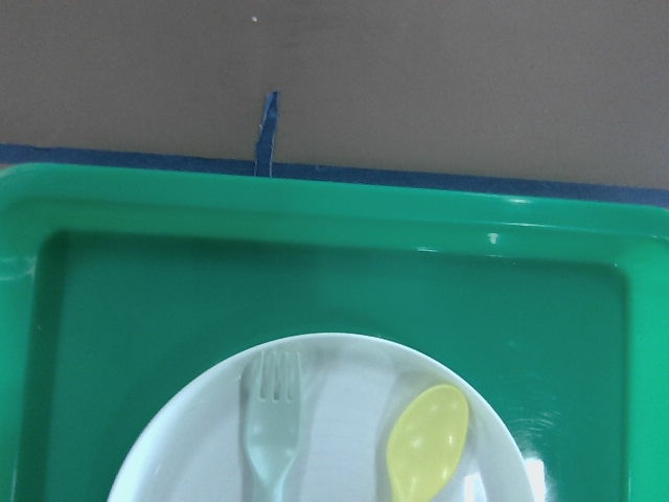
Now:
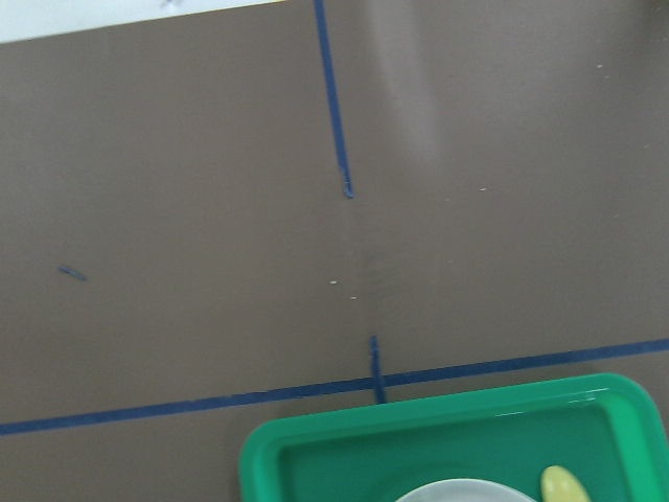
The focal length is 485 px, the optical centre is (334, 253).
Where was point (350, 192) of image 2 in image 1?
out of view
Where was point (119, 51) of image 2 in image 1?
out of view
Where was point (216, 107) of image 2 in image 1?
out of view
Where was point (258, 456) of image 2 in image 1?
out of view
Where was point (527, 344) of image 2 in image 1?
[528, 156]
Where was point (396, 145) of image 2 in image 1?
out of view
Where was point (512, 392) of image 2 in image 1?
[497, 212]
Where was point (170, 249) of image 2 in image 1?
out of view
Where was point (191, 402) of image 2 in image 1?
out of view
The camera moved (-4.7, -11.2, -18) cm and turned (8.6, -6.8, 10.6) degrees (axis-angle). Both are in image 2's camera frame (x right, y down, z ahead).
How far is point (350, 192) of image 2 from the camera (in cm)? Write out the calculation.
Same point in image 1: out of view, so can't triangulate
Depth ≈ 46.0 cm
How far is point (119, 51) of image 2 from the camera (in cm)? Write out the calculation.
Same point in image 1: out of view, so can't triangulate
Depth ≈ 50.6 cm
